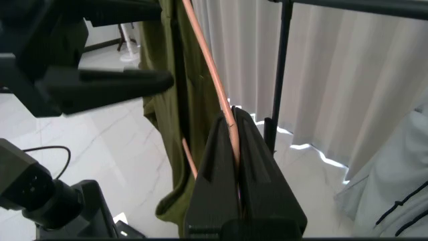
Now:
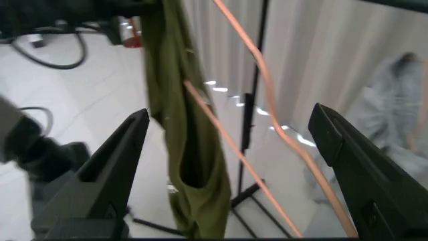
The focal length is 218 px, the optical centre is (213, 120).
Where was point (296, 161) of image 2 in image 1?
[322, 183]
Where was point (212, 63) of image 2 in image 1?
[227, 81]
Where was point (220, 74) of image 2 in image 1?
[234, 93]
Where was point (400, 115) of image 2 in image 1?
out of view
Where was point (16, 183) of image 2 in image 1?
hidden
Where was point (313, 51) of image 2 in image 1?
[335, 67]
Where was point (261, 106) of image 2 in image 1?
[279, 124]
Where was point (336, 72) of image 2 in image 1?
[361, 88]
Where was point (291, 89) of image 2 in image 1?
[312, 106]
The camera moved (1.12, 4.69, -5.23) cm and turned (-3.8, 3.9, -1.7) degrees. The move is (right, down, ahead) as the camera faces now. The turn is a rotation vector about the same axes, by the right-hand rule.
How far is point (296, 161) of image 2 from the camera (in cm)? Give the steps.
Same point in image 1: (322, 183)
Lens distortion: small
Corrected for the turn = (322, 183) rotated by (3.8, -3.9, 1.7) degrees = (301, 169)
Parallax in y = 169 - 161 = 8 px, too small to triangulate
Depth by eye: about 147.0 cm
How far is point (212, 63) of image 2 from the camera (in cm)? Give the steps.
Same point in image 1: (227, 81)
Lens distortion: small
Corrected for the turn = (227, 81) rotated by (3.8, -3.9, 1.7) degrees = (214, 66)
Parallax in y = 66 - 63 = 3 px, too small to triangulate
Depth by eye: about 198.0 cm
